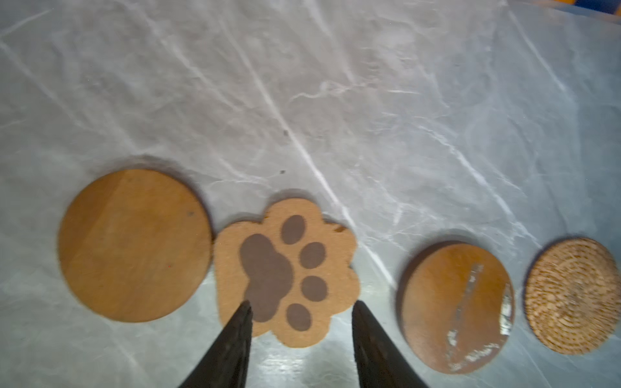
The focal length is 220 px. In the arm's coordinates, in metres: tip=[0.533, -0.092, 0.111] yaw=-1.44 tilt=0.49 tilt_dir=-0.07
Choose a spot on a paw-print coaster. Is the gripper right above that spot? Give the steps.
Paw-print coaster: pixel (281, 260)
Spot straight below the gripper: (289, 257)
Gap right in the image ≈ -0.006 m
Gap up in the image ≈ -0.002 m
Image right, in the arm's axes = (cos(yaw), sin(yaw)) = (cos(-1.44), sin(-1.44)) = (0.130, -0.991)
Image up, in the arm's axes = (-sin(yaw), cos(yaw)) = (0.991, 0.130)
Move = gap right × image right + gap up × image up = -0.006 × (0.130, -0.991) + (-0.002) × (0.991, 0.130) = (-0.003, 0.006) m
Goal = tip + move = (0.533, -0.092) + (-0.003, 0.006) = (0.530, -0.086) m
Distance to move = √((-0.003)² + 0.006²) = 0.007 m
Lined up (within 0.02 m)? 0.007 < 0.02, so yes
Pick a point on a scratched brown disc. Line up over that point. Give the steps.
Scratched brown disc: pixel (456, 309)
Spot straight below the gripper: (289, 257)
Gap right in the image ≈ 0.147 m
Gap up in the image ≈ -0.047 m
Image right, in the arm's axes = (cos(yaw), sin(yaw)) = (cos(-1.44), sin(-1.44)) = (0.130, -0.991)
Image up, in the arm's axes = (-sin(yaw), cos(yaw)) = (0.991, 0.130)
Move = gap right × image right + gap up × image up = 0.147 × (0.130, -0.991) + (-0.047) × (0.991, 0.130) = (-0.027, -0.152) m
Goal = tip + move = (0.533, -0.092) + (-0.027, -0.152) = (0.506, -0.244) m
Distance to move = √((-0.027)² + (-0.152)²) = 0.154 m
Lined up before moving (within 0.02 m)? 0.154 ≥ 0.02, so no
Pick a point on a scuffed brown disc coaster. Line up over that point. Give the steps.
Scuffed brown disc coaster: pixel (557, 285)
Spot straight below the gripper: (289, 257)
Gap right in the image ≈ 0.258 m
Gap up in the image ≈ -0.034 m
Image right, in the arm's axes = (cos(yaw), sin(yaw)) = (cos(-1.44), sin(-1.44)) = (0.130, -0.991)
Image up, in the arm's axes = (-sin(yaw), cos(yaw)) = (0.991, 0.130)
Move = gap right × image right + gap up × image up = 0.258 × (0.130, -0.991) + (-0.034) × (0.991, 0.130) = (0.000, -0.260) m
Goal = tip + move = (0.533, -0.092) + (0.000, -0.260) = (0.533, -0.352) m
Distance to move = √(0.000² + (-0.260)²) = 0.260 m
Lined up before moving (within 0.02 m)? 0.260 ≥ 0.02, so no
